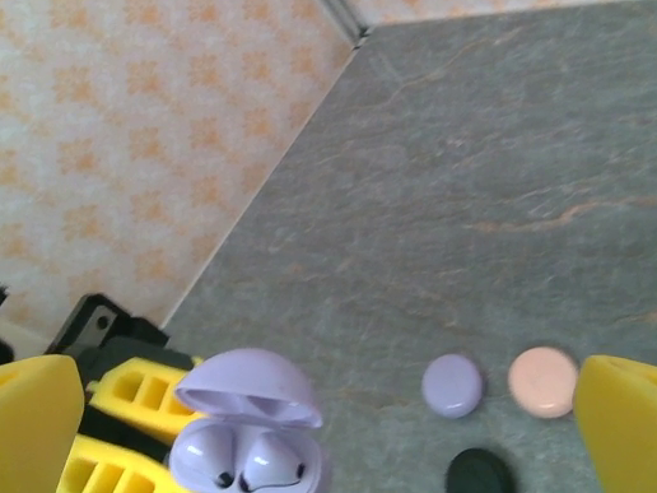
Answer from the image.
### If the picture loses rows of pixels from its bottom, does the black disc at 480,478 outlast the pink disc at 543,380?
no

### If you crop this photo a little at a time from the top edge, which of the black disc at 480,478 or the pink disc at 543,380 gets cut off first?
the pink disc

